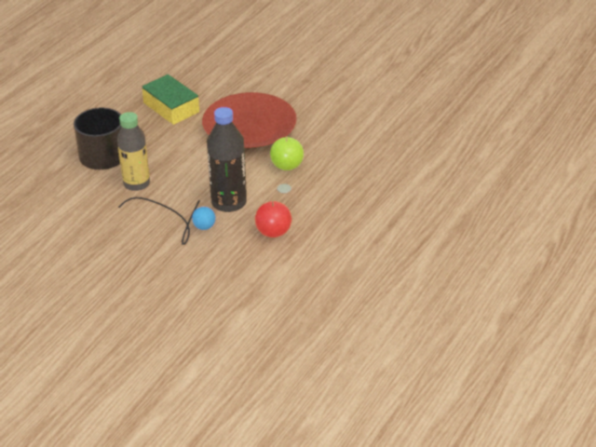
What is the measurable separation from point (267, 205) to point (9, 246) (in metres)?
0.441

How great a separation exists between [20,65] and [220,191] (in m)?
0.638

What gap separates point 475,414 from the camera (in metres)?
1.763

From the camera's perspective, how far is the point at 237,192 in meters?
2.095

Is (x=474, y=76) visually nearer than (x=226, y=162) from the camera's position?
No

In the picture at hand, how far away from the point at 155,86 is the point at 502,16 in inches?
30.63

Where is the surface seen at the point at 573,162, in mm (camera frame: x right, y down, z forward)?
(500, -111, 2213)

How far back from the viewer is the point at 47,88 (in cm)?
241.6

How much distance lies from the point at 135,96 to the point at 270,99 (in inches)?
10.65

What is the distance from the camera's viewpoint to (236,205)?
2.111 meters

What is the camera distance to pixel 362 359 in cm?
184.8

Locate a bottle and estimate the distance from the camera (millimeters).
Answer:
(132,154), 2112 millimeters

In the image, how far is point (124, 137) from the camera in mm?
2097

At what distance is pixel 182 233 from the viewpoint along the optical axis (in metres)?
2.076

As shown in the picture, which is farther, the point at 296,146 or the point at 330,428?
the point at 296,146

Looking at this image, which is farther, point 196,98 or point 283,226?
point 196,98

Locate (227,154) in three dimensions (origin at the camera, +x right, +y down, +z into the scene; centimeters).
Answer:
(-11.7, -11.6, 203.5)

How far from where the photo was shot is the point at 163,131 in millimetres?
2300
